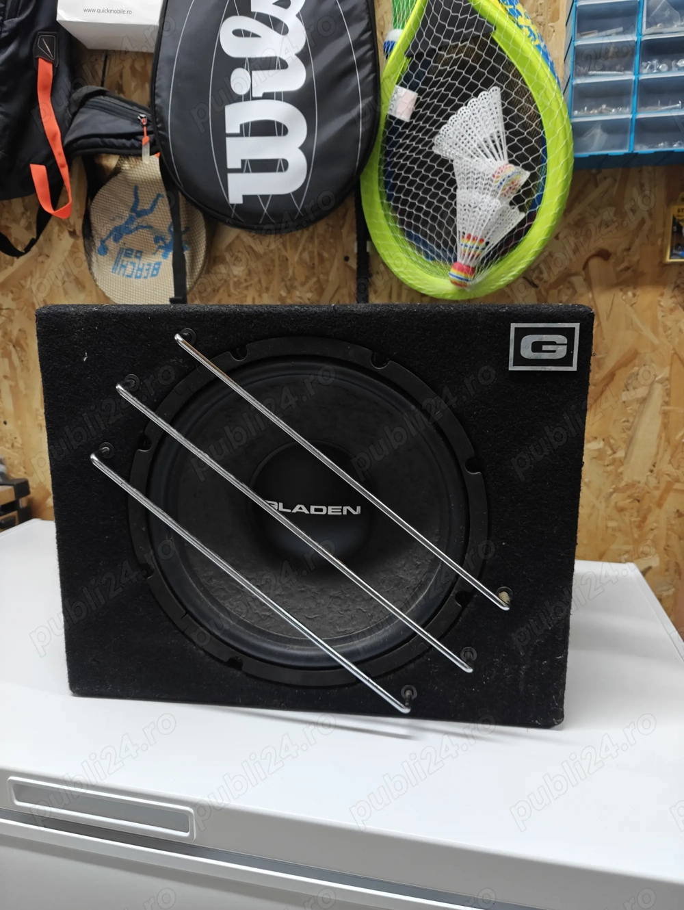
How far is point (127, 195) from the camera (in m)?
0.949
